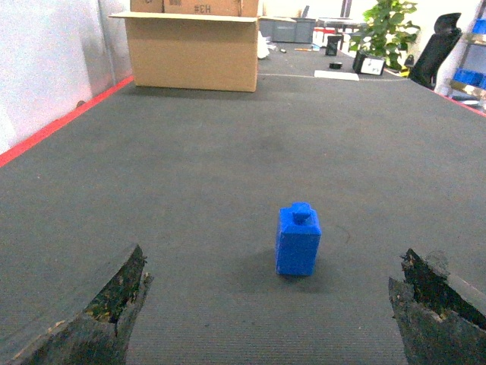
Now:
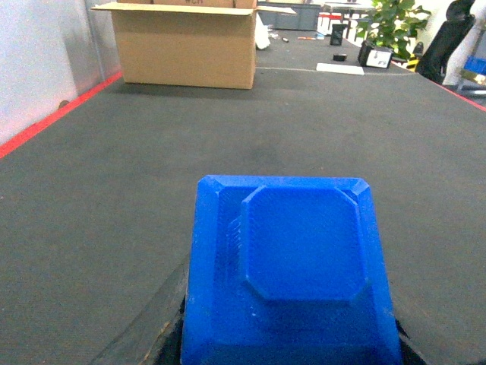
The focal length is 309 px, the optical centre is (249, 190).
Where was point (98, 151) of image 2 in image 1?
[119, 142]
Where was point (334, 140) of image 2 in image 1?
[335, 133]
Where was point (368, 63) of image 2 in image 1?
[363, 70]
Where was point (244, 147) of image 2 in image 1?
[253, 138]
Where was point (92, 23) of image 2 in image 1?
[105, 32]
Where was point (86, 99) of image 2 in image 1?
[101, 100]
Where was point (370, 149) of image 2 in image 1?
[368, 140]
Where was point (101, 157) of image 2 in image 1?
[123, 147]
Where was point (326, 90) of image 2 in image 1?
[324, 93]
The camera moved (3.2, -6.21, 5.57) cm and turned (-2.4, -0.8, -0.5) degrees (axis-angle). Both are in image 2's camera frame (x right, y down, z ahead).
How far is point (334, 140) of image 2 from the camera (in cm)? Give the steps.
Same point in image 1: (335, 133)
Lens distortion: small
Corrected for the turn = (335, 133) rotated by (2.4, 0.8, 0.5) degrees = (341, 120)
Parallax in y = 120 - 140 = -20 px
Pixels from centre = 120 - 190 = -70 px
Depth = (focal length * move down - pixels from centre * move ahead) / parallax = (309 * (-6.21) - (-70) * 5.57) / (-20) = (-1918.89 - (-389.9)) / (-20) = -1528.99 / (-20) = 76.4 cm
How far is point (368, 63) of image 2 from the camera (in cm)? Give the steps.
Same point in image 1: (363, 70)
Lens distortion: small
Corrected for the turn = (363, 70) rotated by (2.4, 0.8, 0.5) degrees = (371, 55)
Parallax in y = 55 - 63 = -8 px, too small to triangulate
Depth ~ 150.5 cm
